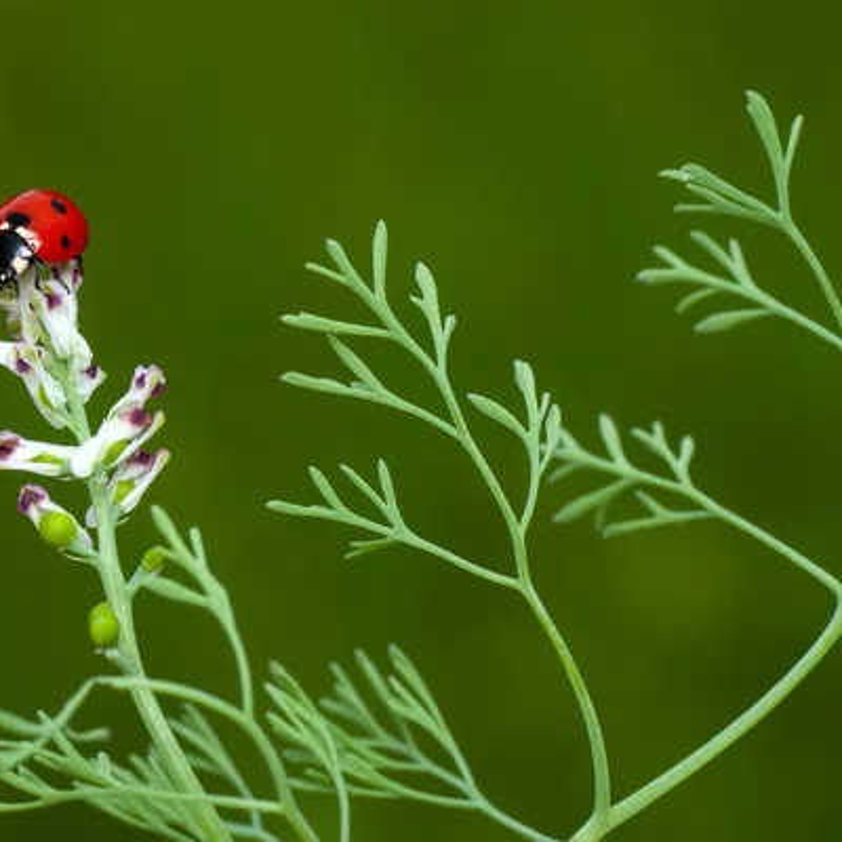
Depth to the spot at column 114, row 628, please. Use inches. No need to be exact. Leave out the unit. 5
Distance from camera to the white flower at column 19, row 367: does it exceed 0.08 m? yes
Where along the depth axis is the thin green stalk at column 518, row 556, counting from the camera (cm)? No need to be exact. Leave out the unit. 15
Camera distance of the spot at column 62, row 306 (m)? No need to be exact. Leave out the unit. 0.14
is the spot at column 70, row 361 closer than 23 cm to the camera yes
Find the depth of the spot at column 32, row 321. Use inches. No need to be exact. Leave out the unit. 6
